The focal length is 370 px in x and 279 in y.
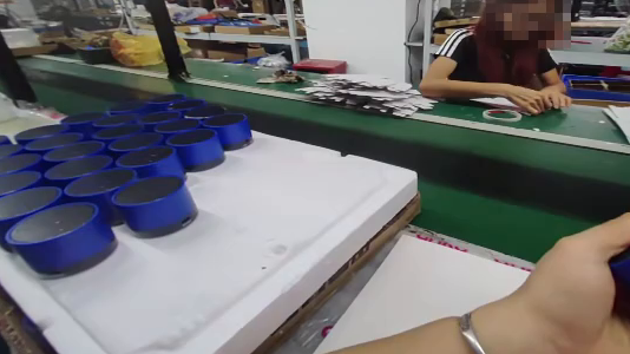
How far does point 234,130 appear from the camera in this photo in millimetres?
528

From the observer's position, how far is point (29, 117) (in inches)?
42.49

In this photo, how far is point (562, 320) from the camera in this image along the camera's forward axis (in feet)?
0.63

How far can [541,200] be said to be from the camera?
1.929ft

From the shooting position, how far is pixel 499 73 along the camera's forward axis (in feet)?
3.32

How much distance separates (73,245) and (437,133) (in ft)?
1.99

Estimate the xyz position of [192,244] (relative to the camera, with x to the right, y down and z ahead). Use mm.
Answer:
(-101, 72, 367)

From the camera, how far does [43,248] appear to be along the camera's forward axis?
34.0 cm

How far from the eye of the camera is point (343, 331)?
0.38 meters

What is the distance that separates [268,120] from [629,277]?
0.79 metres

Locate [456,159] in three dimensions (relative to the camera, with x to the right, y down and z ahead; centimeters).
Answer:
(25.5, -4.1, 64.8)

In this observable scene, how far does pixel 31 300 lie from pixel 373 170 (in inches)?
12.81

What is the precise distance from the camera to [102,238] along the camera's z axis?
361mm

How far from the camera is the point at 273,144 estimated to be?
55.1cm

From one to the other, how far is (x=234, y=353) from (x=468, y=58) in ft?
3.47

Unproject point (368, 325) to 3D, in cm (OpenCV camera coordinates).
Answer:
(5.3, 17.5, 38.3)

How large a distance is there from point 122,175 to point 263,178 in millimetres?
138
